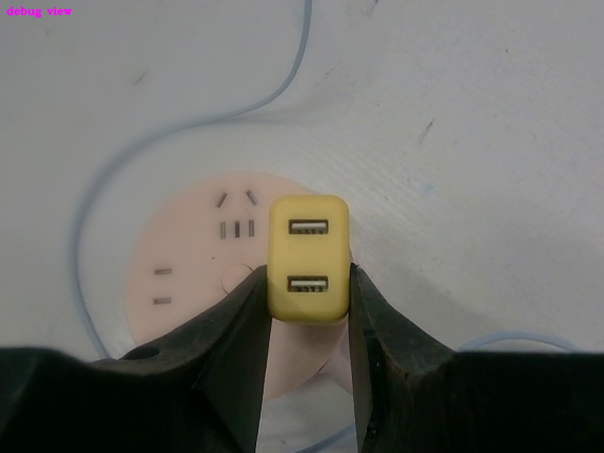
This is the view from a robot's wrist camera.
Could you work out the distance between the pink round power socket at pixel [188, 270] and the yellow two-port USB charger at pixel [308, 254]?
Best guess: 3.0 inches.
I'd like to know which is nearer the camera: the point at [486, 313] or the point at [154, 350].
Going with the point at [154, 350].
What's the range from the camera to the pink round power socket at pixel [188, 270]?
Approximately 7.2 inches.
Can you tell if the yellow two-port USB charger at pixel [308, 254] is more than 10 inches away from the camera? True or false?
false
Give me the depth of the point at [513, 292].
I'd estimate 7.7 inches.
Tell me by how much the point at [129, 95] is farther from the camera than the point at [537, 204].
1.5 inches, approximately.
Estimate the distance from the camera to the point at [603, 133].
Estimated at 8.3 inches.
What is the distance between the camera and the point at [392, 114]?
Close to 8.8 inches.
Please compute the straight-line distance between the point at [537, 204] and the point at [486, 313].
Estimated: 2.4 inches.
